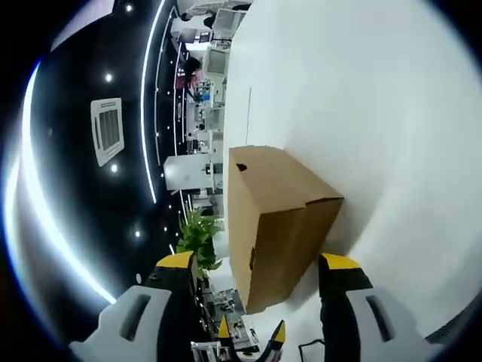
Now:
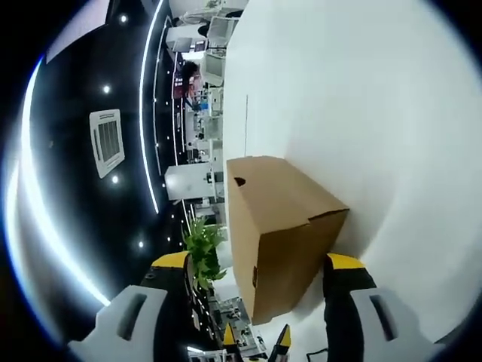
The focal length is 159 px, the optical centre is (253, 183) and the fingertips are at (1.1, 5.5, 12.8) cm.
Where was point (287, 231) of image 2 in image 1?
[285, 212]
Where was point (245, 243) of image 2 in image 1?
[244, 228]
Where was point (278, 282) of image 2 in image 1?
[273, 268]
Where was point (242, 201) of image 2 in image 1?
[242, 185]
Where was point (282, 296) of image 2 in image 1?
[276, 285]
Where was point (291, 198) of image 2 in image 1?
[289, 184]
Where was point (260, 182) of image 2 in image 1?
[261, 169]
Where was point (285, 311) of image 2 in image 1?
[278, 301]
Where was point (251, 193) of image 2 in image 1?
[251, 178]
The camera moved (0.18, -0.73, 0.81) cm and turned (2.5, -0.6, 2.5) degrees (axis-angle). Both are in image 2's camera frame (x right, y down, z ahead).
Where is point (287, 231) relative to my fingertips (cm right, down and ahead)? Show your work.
Match in image 1: (285, 212)
Lens distortion: too large to triangulate
Estimated depth ≈ 10.6 cm
Right of the camera ≈ 2.4 cm
Down from the camera ≈ 3.3 cm
Offset = (right, down, depth) − fingertips = (2.4, 3.3, 10.6) − (1.1, 5.5, 12.8) = (1.3, -2.2, -2.2) cm
Between the fingers? no
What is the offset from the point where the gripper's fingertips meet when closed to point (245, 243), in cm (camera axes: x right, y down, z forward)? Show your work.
Match in image 1: (244, 228)
Lens distortion: small
Corrected for the turn = (244, 228) rotated by (-2.5, 0.6, -2.5) degrees = (248, 236)
Shift in y = 236 − 243 = -7 px, too small to triangulate
Estimated depth ≈ 14.6 cm
Right of the camera ≈ -0.7 cm
Down from the camera ≈ 5.8 cm
Offset = (right, down, depth) − fingertips = (-0.7, 5.8, 14.6) − (1.1, 5.5, 12.8) = (-1.8, 0.3, 1.8) cm
Between the fingers? no
